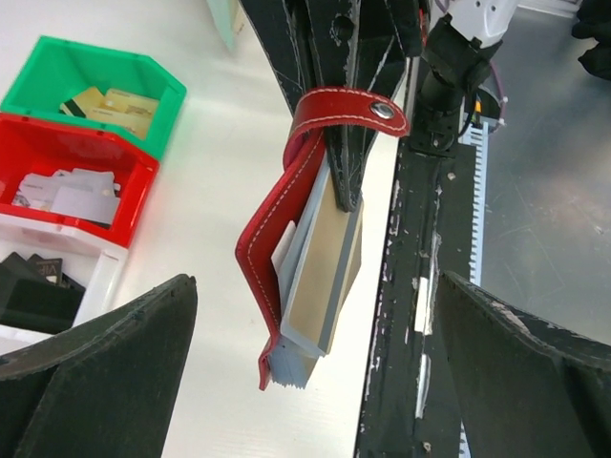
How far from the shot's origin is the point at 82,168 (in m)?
0.547

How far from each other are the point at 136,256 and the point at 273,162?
0.704ft

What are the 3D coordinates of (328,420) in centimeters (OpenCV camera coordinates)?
(2.6, 21.4, 45.9)

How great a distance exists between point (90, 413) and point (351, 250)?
0.142 meters

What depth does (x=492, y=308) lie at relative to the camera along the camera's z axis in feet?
0.339

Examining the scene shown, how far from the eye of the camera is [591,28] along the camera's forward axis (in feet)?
2.201

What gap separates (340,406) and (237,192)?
11.68 inches

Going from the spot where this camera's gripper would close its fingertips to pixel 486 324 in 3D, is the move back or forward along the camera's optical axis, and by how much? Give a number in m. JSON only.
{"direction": "back", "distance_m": 0.048}

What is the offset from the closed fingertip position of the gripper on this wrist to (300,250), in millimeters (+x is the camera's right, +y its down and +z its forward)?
(-6, -11, 7)

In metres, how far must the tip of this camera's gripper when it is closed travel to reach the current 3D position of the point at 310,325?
0.027

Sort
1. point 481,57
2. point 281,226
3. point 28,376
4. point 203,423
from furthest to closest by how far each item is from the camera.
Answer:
1. point 481,57
2. point 203,423
3. point 281,226
4. point 28,376

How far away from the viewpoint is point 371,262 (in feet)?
1.738

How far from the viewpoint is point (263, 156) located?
57.9cm

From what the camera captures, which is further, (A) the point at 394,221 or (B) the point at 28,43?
(B) the point at 28,43

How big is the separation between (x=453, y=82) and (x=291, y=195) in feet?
1.510

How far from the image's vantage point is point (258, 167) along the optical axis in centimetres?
57.1

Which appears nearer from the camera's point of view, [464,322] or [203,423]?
[464,322]

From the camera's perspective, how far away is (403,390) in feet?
1.549

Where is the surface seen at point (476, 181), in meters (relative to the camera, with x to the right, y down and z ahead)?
(0.245, -0.068, 0.581)

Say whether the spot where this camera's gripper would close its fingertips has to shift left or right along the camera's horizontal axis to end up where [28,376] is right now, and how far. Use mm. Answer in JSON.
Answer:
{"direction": "left", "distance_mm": 48}

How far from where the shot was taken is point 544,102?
0.644 m

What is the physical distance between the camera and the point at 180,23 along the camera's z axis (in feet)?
2.161

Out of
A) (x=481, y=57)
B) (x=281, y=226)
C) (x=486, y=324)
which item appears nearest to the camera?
(x=486, y=324)

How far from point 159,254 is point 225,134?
0.629 feet

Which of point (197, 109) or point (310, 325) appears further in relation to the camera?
point (197, 109)

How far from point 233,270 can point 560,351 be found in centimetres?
46.1

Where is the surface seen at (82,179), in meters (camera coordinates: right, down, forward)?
(-0.285, -0.063, 0.536)
